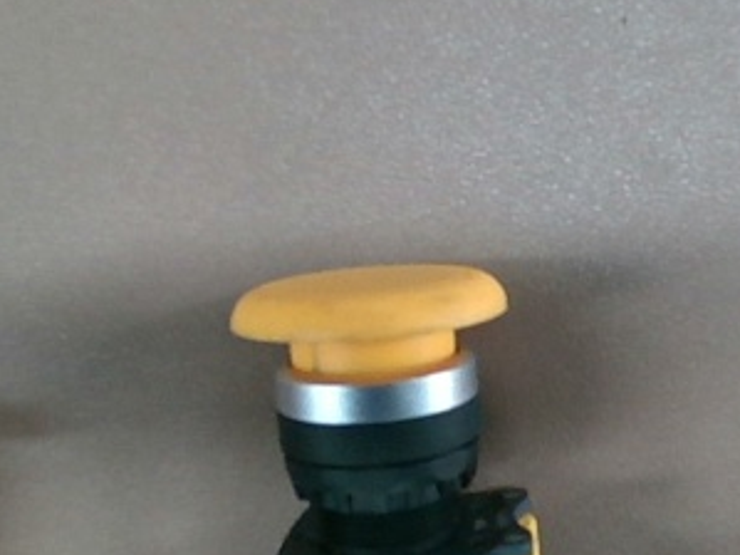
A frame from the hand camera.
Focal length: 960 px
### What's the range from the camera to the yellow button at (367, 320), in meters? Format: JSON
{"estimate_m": 0.135}

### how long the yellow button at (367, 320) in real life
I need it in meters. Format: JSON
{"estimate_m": 0.035}

